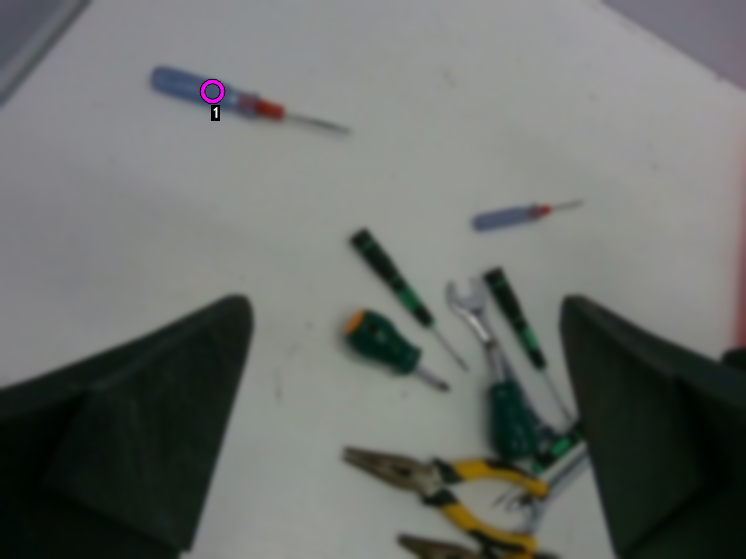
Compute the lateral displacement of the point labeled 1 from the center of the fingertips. 166mm left.
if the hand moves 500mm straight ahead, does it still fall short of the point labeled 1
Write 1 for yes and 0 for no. 0
